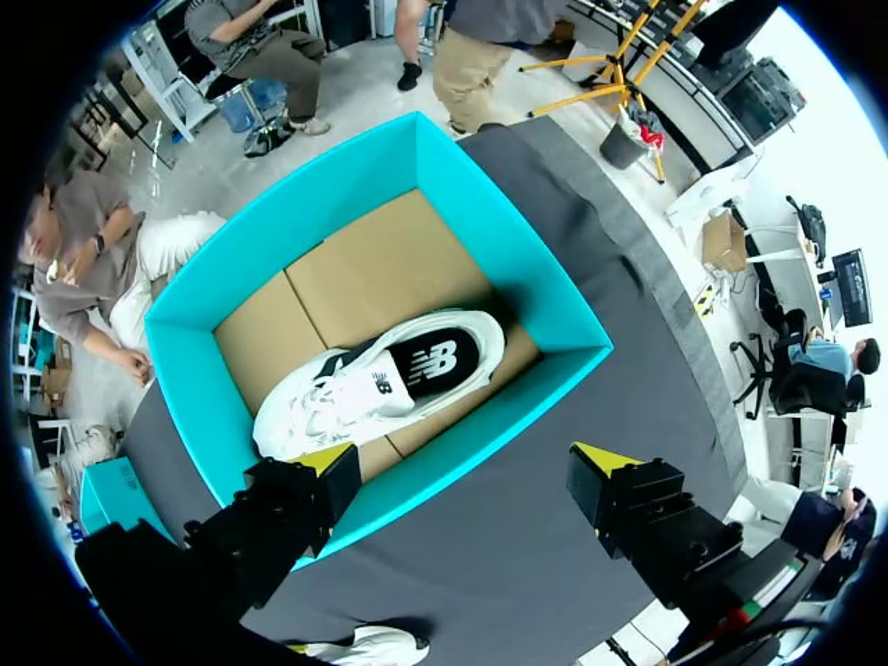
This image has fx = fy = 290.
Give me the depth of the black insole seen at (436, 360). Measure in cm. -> about 29.1 centimeters
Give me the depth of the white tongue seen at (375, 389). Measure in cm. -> about 23.1 centimeters
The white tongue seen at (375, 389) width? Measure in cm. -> about 4.3 centimeters
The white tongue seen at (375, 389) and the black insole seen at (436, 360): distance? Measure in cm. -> about 7.8 centimeters
